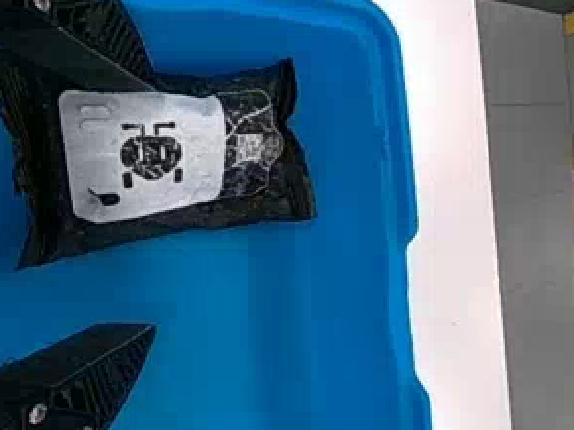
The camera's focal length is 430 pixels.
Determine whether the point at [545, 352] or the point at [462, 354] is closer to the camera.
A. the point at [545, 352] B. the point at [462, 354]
B
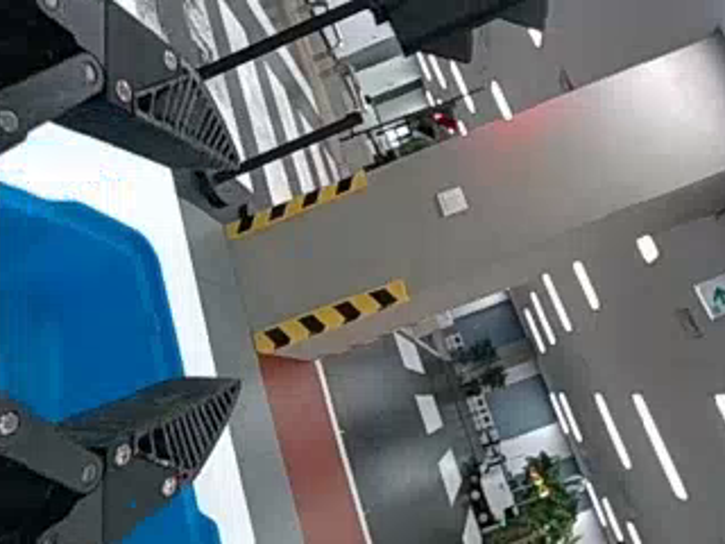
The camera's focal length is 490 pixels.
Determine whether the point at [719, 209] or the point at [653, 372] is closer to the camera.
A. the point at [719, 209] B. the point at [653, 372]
A
